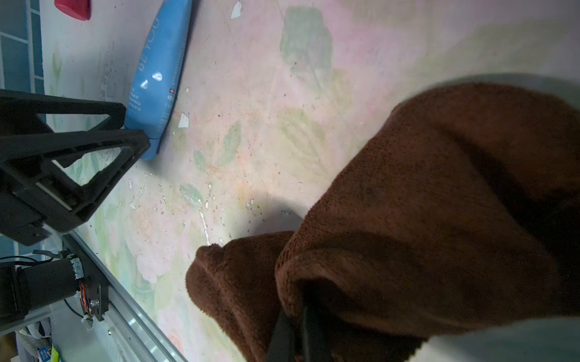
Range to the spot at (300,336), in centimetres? About 7.3 centimetres.
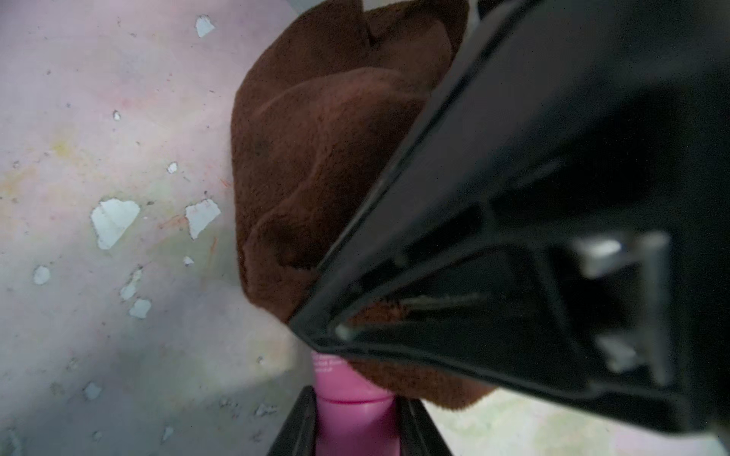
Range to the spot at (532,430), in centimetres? About 10.4 centimetres.
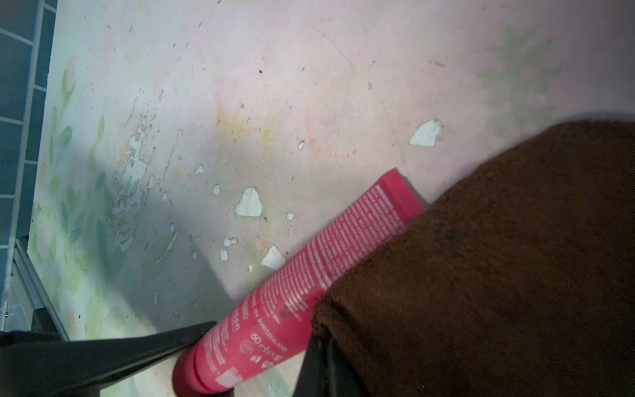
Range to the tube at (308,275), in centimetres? About 9.5 centimetres.
